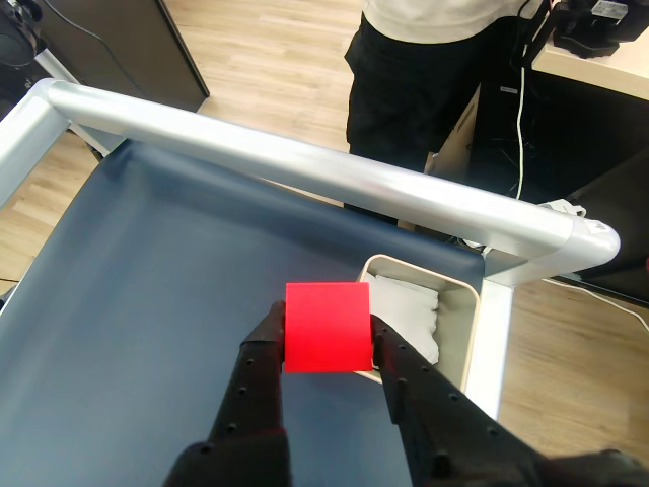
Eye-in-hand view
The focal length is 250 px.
* **the box located at x=469, y=320 camera range:** 6.3 inches
* **camera-to-pixel x=161, y=167 distance:** 11.8 inches
* **the red cube located at x=327, y=326 distance from lens:** 4.5 inches
* **line length the red cube located at x=327, y=326 to the box located at x=469, y=320:** 4.1 inches
* **distance camera to pixel x=327, y=206:** 10.7 inches
* **more distant of pixel x=529, y=259 / pixel x=559, y=394:** pixel x=559, y=394
* **camera range to the silver rail located at x=304, y=166:** 7.2 inches
